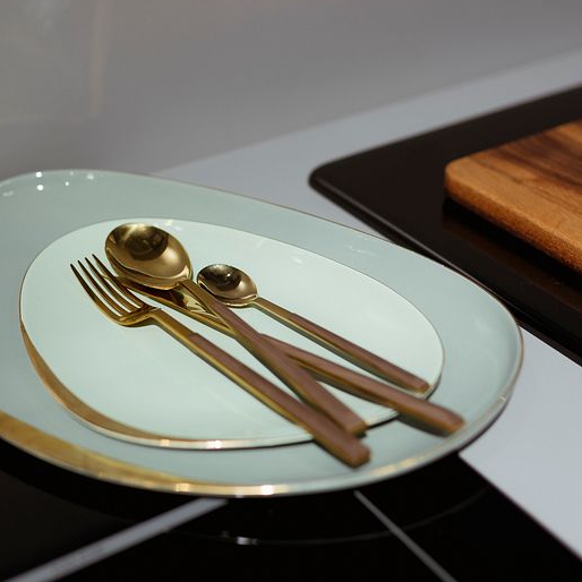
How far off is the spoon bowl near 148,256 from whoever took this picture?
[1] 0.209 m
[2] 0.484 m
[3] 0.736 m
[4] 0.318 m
[3]
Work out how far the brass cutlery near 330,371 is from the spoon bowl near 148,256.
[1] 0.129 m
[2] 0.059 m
[1]
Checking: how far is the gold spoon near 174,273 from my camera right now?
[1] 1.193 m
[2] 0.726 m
[2]
